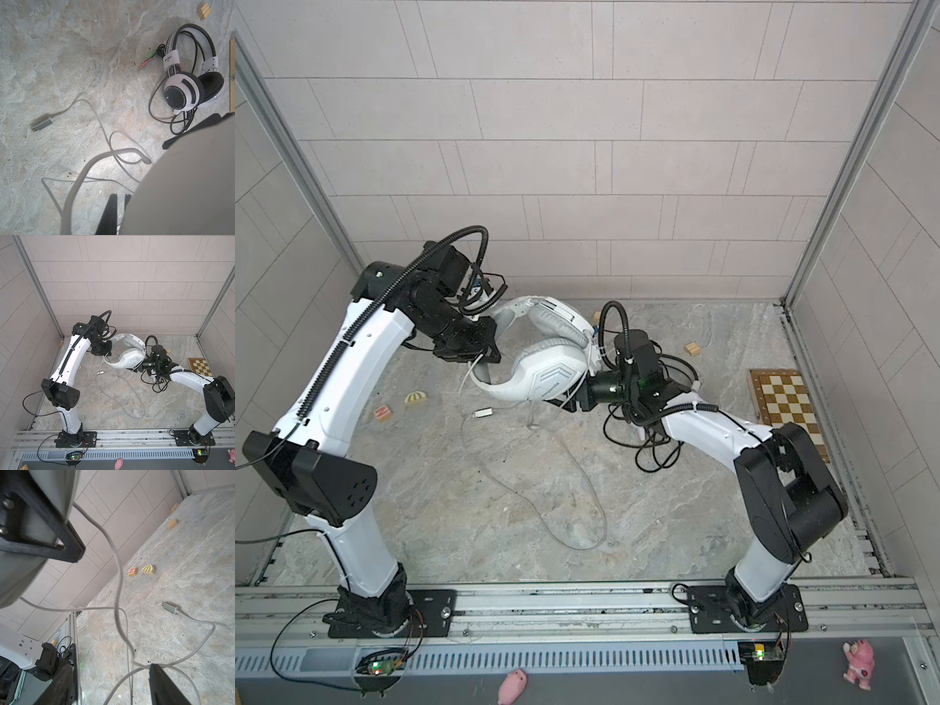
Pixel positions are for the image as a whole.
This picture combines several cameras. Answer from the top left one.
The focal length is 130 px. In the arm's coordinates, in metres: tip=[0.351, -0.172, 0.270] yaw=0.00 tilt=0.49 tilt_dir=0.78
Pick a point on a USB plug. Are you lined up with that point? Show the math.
USB plug: at (41, 124)
Going straight down, the gripper lands at: (81, 133)
Gap right in the image ≈ -0.088 m
Gap up in the image ≈ 0.024 m
Image right, in the arm's axes = (cos(yaw), sin(yaw)) = (cos(0.00), sin(0.00)) = (1.000, 0.000)
Image up, in the arm's axes = (-sin(yaw), cos(yaw)) = (0.000, 1.000)
Move = gap right × image right + gap up × image up = -0.088 × (1.000, 0.000) + 0.024 × (0.000, 1.000) = (-0.088, 0.024) m
Target = tip + move = (0.351, -0.172) + (-0.088, 0.024) = (0.263, -0.148) m
Distance to move = √((-0.088)² + 0.024²) = 0.091 m
Lined up (within 0.02 m)? 0.091 ≥ 0.02, so no
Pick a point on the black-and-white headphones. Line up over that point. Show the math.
Black-and-white headphones: at (184, 89)
Going straight down, the gripper lands at: (81, 133)
Gap right in the image ≈ 0.236 m
Gap up in the image ≈ 0.102 m
Image right, in the arm's axes = (cos(yaw), sin(yaw)) = (cos(0.00), sin(0.00)) = (1.000, 0.000)
Image up, in the arm's axes = (-sin(yaw), cos(yaw)) = (0.000, 1.000)
Move = gap right × image right + gap up × image up = 0.236 × (1.000, 0.000) + 0.102 × (0.000, 1.000) = (0.236, 0.102) m
Target = tip + move = (0.351, -0.172) + (0.236, 0.102) = (0.587, -0.070) m
Distance to move = √(0.236² + 0.102²) = 0.257 m
Already lined up (within 0.02 m)? 0.257 ≥ 0.02, so no
